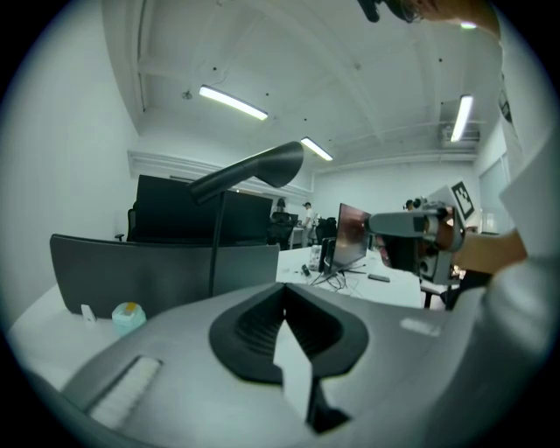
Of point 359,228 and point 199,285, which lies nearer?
point 199,285

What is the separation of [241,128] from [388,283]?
399.2 cm

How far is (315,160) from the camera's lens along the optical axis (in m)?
4.267

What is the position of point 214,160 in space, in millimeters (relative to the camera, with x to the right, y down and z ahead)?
(-1614, -1496, 2834)

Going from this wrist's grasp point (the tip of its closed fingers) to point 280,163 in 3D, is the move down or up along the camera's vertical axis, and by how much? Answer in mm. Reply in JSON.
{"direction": "up", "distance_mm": 197}

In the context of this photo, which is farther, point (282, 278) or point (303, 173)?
point (303, 173)

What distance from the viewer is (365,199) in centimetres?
348.4

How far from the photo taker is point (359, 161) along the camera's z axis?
3.494 meters

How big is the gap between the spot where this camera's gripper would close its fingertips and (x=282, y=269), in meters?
0.864

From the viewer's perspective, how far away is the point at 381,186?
315.5cm

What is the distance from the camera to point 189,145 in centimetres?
235.9

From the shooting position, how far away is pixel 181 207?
44.0 centimetres

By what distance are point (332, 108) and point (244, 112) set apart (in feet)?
6.226

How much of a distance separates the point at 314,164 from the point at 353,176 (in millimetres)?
1497

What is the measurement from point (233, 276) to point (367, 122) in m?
3.849

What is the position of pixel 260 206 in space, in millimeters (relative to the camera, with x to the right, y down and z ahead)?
(-112, -85, 691)

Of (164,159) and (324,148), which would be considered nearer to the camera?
(164,159)

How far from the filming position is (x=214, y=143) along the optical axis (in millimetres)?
2730

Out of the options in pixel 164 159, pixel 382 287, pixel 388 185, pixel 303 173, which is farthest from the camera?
pixel 303 173

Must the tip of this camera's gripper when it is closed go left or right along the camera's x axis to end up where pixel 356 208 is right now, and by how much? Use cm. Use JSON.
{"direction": "right", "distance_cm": 45.8}

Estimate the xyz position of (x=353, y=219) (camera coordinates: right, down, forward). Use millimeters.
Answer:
(438, -17, 737)

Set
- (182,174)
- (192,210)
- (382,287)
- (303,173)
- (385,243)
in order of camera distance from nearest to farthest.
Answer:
1. (385,243)
2. (192,210)
3. (382,287)
4. (182,174)
5. (303,173)

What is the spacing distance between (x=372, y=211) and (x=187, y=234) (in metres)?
4.146

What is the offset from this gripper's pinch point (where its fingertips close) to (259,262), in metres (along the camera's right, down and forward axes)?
(-0.092, 0.105, 0.382)

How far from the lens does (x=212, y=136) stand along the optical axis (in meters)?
2.643

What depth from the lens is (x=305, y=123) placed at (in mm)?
2757

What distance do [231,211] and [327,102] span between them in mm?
3009
